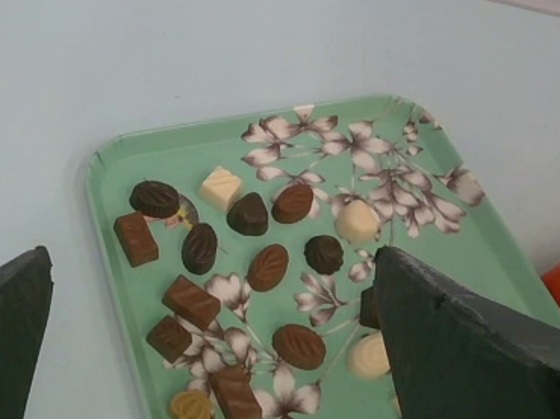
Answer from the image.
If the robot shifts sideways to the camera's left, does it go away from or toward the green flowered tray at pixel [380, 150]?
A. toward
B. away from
B
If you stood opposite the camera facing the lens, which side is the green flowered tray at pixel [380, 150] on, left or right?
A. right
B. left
B
